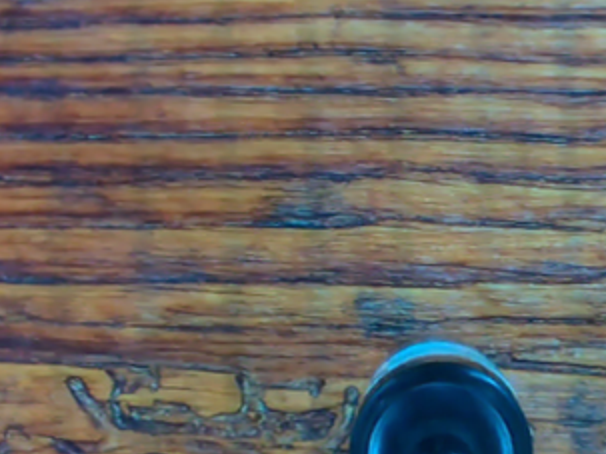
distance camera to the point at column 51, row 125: 0.448m
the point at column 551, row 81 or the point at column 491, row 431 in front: the point at column 491, row 431
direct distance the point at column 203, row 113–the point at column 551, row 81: 0.165m
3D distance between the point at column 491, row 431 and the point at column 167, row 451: 0.218m
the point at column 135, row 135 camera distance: 0.442m
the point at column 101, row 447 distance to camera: 0.437m
